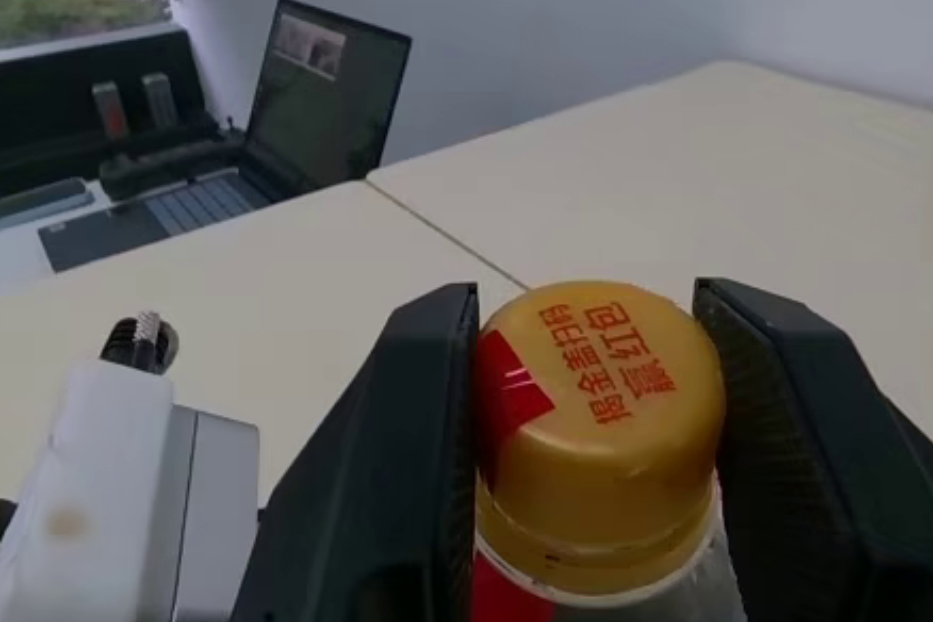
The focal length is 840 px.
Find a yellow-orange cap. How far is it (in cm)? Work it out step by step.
Pixel: (599, 386)
Edge pixels: (599, 282), (599, 599)
Size in the image = 599 − 282 = 317 px
Physical size ≈ 3.3 cm
Depth = focal length × physical size ÷ size in the image = 840 × 3.3 ÷ 317 = 8.7 cm
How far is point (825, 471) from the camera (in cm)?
6.4
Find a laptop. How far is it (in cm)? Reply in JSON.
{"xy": [333, 69], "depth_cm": 86.0}
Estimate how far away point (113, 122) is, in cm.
157.7
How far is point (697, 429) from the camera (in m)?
0.078
